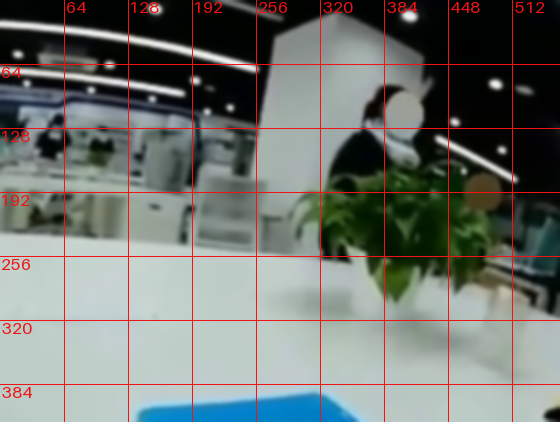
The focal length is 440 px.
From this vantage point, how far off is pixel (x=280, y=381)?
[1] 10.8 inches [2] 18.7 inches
2
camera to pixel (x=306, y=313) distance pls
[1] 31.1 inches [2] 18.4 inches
1
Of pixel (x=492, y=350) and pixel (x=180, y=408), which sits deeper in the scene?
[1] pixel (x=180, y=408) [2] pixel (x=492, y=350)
2
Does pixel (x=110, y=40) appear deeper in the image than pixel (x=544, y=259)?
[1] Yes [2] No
1
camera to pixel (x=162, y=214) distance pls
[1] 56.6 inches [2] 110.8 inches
2
